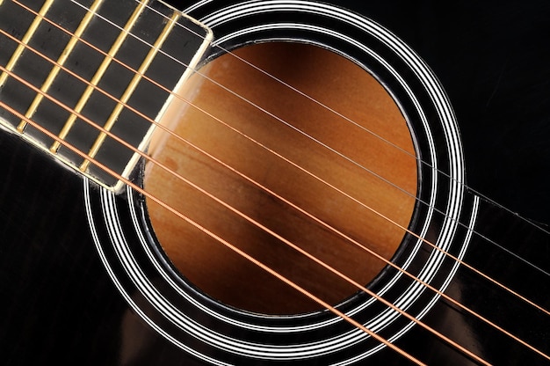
**Quick check: how far is the spot at (x=20, y=15) from the sound hole @ (x=282, y=177), in inches? A rough figure will do.**
~4 in

**What's the camera's distance to the spot at (x=20, y=15), in inches? A rough figure will do.**
~8 in

**For this image, determine the depth of the spot at (x=183, y=265). (in inches) A rough figure will do.**
~9 in

**How far off is the sound hole @ (x=282, y=177) from whoever took this picture, in inches? A rough figure will do.**
~9 in

**Give me the range from the camera to the fret wire @ (x=131, y=87). (in inches) A rough figure will do.**
~8 in

**the depth at the spot at (x=532, y=142), in inches? A rough figure will do.**
~9 in

**Estimate how far the fret wire @ (x=131, y=87) lies from the spot at (x=239, y=202) in the physical scene. (in inches) A rough figure will do.**
~2 in

**Camera-to-spot at (x=239, y=202) range, in inches? A rough figure will do.**
~9 in

